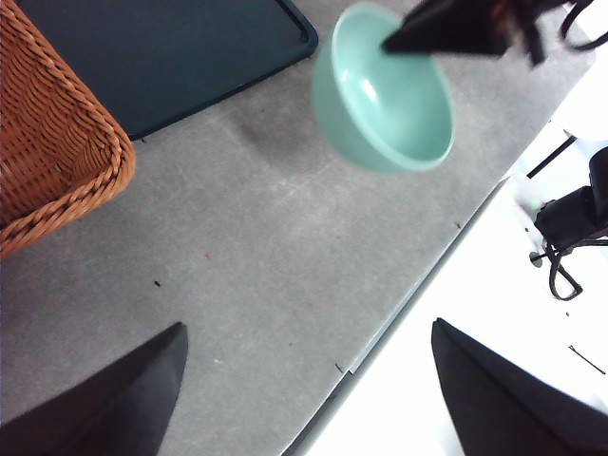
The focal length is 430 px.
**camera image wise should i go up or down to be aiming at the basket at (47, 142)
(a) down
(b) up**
(b)

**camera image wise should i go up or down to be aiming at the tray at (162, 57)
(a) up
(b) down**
(a)

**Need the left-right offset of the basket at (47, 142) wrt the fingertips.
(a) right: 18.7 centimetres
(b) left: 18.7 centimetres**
(b)

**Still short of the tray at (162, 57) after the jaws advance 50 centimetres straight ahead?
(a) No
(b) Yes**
(a)

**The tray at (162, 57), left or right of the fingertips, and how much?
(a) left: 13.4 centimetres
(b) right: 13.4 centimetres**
(a)

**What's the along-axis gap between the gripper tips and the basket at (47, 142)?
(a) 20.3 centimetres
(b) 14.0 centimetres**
(a)

